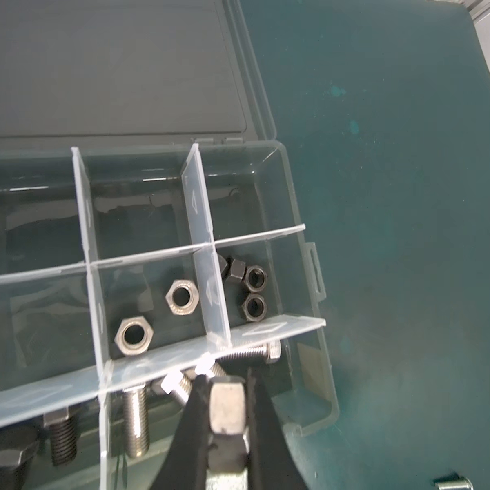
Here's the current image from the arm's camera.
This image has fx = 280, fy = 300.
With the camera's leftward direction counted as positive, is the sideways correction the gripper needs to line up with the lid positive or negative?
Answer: Positive
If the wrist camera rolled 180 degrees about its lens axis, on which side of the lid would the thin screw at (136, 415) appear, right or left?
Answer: Left
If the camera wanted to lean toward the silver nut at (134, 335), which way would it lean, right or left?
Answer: Left
